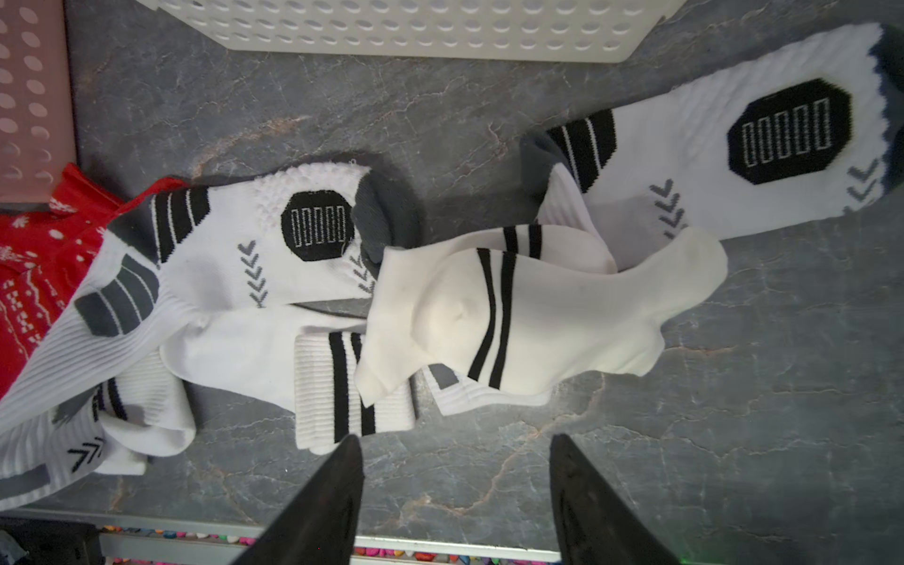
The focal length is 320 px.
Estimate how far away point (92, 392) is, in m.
0.243
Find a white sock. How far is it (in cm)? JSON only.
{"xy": [560, 322], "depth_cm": 15.7}
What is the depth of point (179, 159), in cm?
23.9
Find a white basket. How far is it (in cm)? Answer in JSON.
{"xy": [522, 30], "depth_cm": 16.4}
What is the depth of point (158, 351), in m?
0.247
